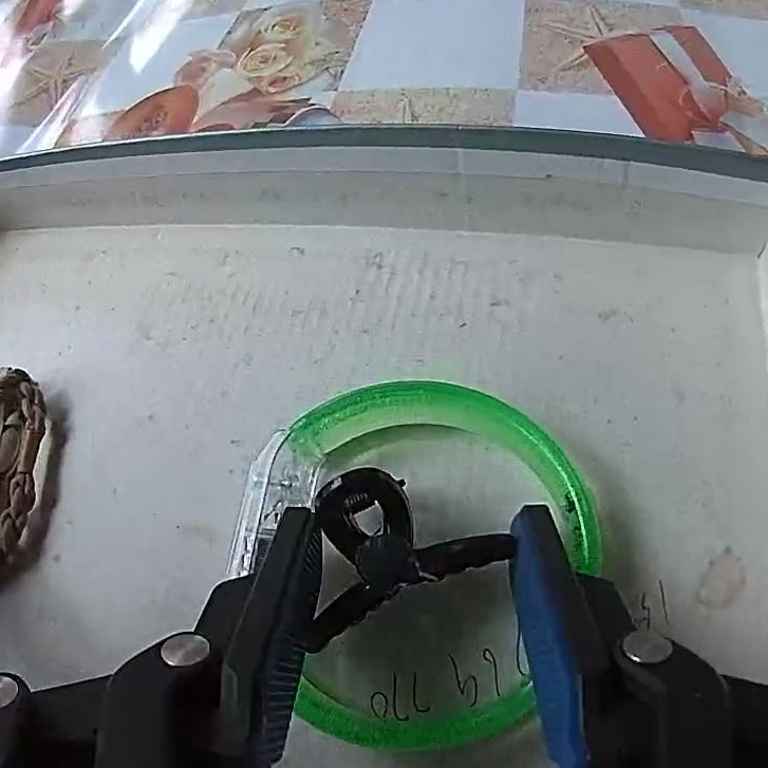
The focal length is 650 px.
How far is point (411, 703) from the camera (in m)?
0.117
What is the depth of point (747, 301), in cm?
15.2
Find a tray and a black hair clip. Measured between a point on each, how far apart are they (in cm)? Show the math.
Tray: at (185, 294), depth ≈ 17.7 cm
Black hair clip: at (385, 560), depth ≈ 11.3 cm
Gap in the image plane ≈ 8.1 cm
Depth gap = 17.7 - 11.3 = 6.4 cm
Straight-line distance = √(gap in the image plane² + depth gap²) = √(8.1² + 6.4²) = 10.3 cm
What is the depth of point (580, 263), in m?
0.163
